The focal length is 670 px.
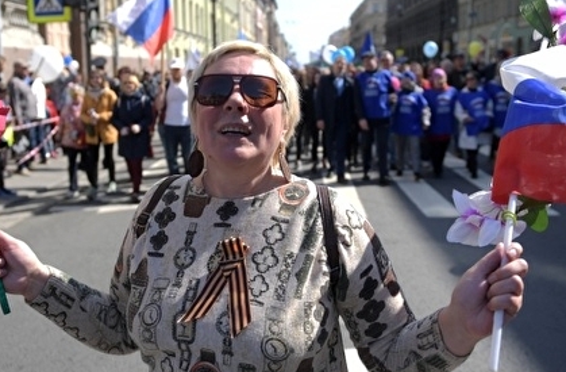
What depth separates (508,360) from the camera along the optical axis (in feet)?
13.0

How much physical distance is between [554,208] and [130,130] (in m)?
5.74

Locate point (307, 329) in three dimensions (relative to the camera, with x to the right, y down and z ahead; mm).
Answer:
(62, 359, 1702)

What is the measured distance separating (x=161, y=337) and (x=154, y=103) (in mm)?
10991

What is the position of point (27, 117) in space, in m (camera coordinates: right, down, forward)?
(-4.60, -1.25, 12.19)

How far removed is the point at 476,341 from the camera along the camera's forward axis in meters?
1.54

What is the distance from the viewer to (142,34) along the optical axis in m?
12.1

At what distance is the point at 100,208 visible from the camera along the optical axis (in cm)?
911

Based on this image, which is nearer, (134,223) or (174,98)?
(134,223)

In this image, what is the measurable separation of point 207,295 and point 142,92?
838 cm

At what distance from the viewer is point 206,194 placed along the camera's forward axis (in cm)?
190

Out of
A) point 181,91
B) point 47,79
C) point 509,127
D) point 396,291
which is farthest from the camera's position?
point 47,79

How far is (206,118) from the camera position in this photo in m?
1.88

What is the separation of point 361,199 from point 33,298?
305 inches

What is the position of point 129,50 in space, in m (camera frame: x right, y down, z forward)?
(-6.64, -5.84, 28.95)

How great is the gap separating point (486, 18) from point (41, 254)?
5423cm

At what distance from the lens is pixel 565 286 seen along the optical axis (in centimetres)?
534

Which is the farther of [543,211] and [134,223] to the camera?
[134,223]

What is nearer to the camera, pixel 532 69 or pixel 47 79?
pixel 532 69

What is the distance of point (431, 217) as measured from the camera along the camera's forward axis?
26.7 ft

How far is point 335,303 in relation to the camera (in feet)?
5.96

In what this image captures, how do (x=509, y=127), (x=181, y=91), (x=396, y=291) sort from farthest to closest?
(x=181, y=91) → (x=396, y=291) → (x=509, y=127)

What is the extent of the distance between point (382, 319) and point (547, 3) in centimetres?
93
